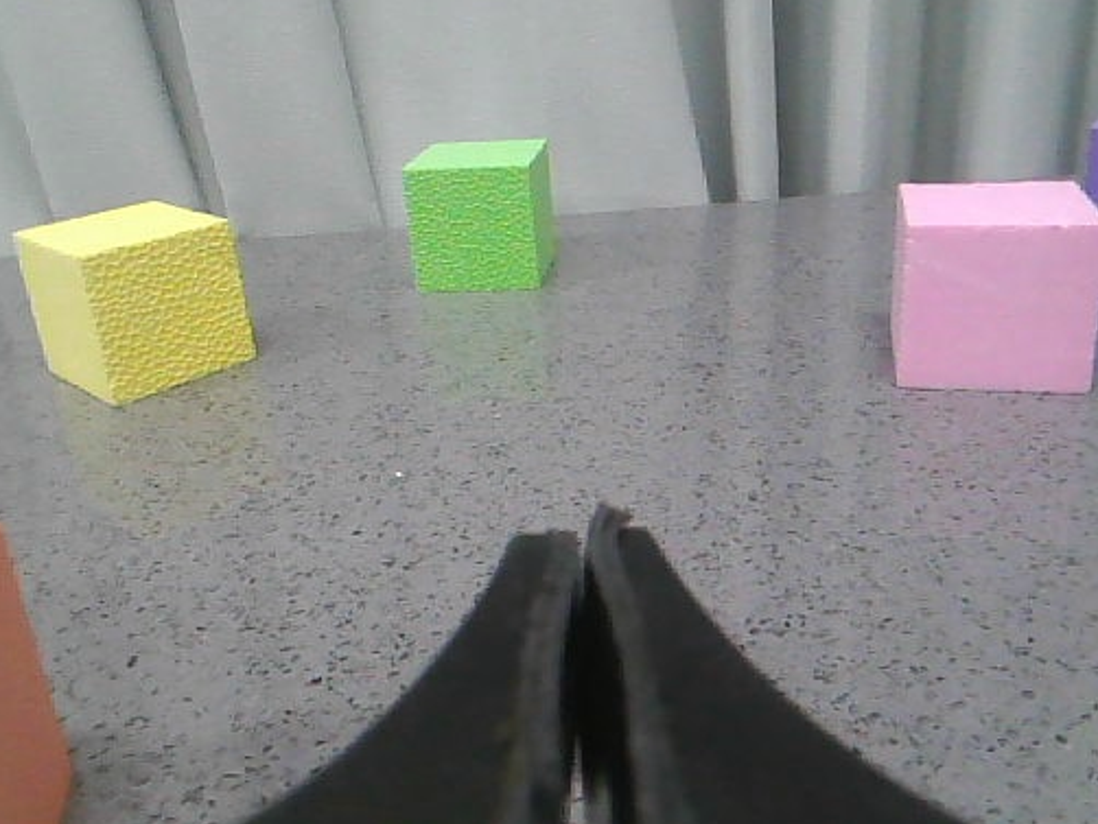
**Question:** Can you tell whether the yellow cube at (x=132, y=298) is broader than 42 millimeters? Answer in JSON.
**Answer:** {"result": true}

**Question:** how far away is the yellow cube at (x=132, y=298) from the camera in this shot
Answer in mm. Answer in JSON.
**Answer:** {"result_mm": 402}

